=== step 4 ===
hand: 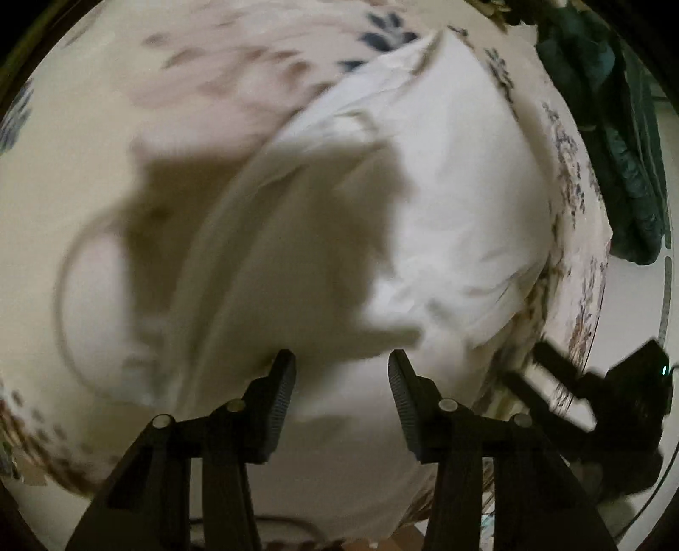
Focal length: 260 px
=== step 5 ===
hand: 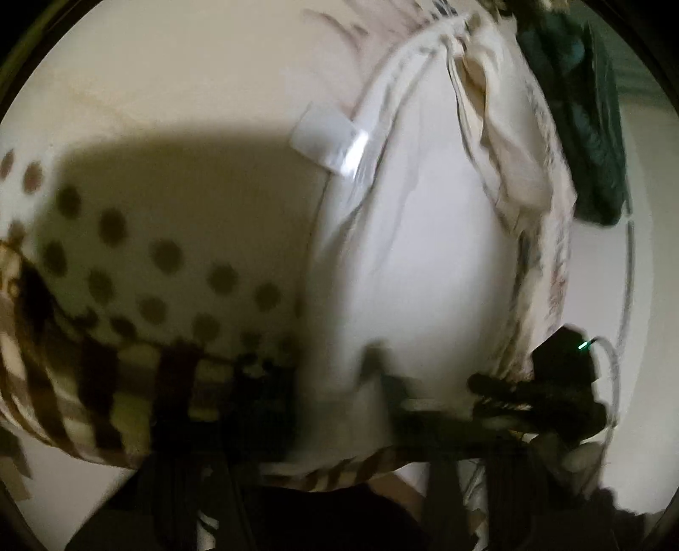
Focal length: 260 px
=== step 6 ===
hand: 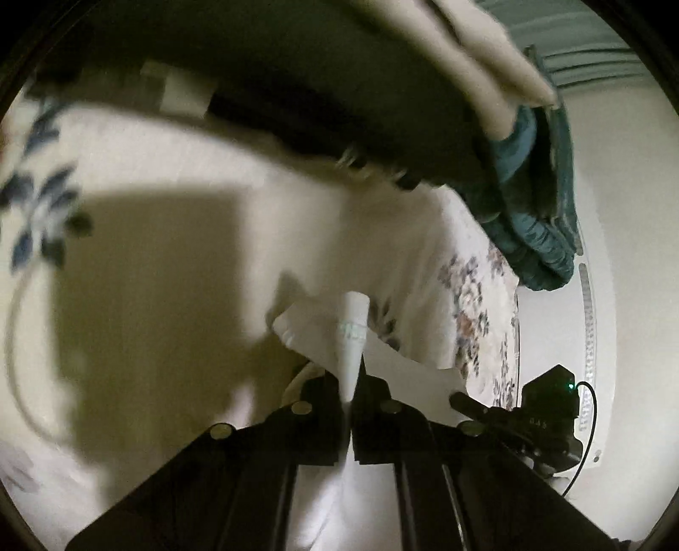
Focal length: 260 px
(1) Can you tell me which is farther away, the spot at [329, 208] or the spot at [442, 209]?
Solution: spot at [442, 209]
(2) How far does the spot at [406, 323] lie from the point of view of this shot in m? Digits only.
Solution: 0.25
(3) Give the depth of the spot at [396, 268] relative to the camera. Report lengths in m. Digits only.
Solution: 0.25
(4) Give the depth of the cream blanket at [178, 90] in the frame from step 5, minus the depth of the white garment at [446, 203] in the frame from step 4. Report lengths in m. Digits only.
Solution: -0.08
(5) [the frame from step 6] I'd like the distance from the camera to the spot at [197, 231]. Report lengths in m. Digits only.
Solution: 0.12
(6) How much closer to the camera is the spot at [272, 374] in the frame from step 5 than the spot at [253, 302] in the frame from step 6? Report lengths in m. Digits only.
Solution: 0.05
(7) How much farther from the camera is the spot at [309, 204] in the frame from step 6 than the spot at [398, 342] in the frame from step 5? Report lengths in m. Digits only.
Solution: 0.05
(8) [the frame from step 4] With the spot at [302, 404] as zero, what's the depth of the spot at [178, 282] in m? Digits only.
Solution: -0.03
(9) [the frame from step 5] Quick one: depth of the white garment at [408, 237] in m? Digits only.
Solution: 0.12
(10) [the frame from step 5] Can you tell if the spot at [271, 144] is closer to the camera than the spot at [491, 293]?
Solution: Yes
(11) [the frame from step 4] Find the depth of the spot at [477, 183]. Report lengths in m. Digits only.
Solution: 0.13
